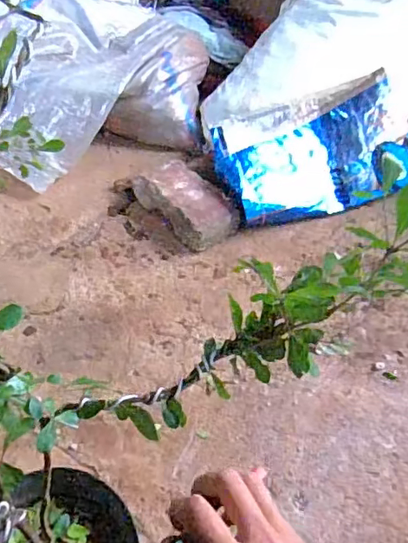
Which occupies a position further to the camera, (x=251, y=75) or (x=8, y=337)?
(x=251, y=75)

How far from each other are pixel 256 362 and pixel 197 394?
0.41m

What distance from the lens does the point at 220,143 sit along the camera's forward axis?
3.299 feet

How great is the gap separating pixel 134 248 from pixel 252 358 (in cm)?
62.7

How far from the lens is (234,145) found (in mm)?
1000

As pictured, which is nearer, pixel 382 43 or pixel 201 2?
pixel 382 43

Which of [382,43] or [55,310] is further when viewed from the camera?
[382,43]

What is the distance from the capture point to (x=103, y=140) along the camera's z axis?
118.2 centimetres

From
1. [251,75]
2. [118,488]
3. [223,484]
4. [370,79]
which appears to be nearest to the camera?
[223,484]

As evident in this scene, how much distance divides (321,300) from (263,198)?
63.3 cm

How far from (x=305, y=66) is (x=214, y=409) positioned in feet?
2.27

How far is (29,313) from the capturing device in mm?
853

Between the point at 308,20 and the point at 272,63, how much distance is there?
0.367 ft

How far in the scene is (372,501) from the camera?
0.65m

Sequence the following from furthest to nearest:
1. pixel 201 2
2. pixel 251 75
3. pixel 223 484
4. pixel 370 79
1. pixel 201 2
2. pixel 251 75
3. pixel 370 79
4. pixel 223 484

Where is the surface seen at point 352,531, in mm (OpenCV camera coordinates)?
(164, 286, 627)

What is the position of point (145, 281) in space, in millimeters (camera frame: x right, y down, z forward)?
(-99, 16, 895)

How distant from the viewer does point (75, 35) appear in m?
1.14

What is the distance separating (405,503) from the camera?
2.136 feet

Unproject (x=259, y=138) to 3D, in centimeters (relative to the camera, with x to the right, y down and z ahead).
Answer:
(10.4, -25.1, 100.2)

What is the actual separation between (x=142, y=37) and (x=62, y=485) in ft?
3.32

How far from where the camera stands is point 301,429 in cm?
71.0

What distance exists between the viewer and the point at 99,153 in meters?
1.16
